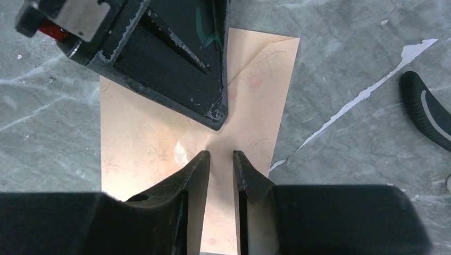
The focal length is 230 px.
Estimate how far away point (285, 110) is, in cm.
14.6
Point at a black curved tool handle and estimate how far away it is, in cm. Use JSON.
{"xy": [429, 115], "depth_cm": 13.8}
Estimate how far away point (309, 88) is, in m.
0.142
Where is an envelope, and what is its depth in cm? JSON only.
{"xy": [152, 138], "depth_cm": 14.9}
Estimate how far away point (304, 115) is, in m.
0.147
